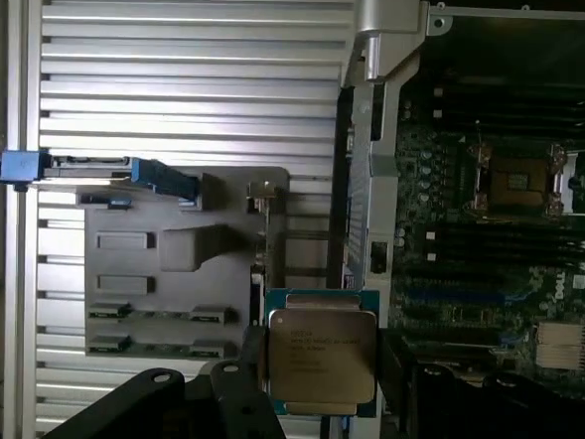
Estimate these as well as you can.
Tell me how far it is between the surface at (x=145, y=273) and the motherboard at (x=509, y=283). [cm]
37.3 cm
Order the motherboard at (x=509, y=283) and the surface at (x=375, y=350) by distance to the camera: which is closest?
the surface at (x=375, y=350)
checking depth order, the surface at (x=52, y=79) or the cpu at (x=323, y=352) nearer the camera?
the cpu at (x=323, y=352)
Who's closer to the camera, the surface at (x=500, y=3) or the surface at (x=115, y=331)?
the surface at (x=500, y=3)
What depth would a depth sensor at the camera report for the surface at (x=146, y=340) (cm)?
41.6 cm
The surface at (x=584, y=142) from the cpu at (x=323, y=352), distance (cm)?
38.7 cm
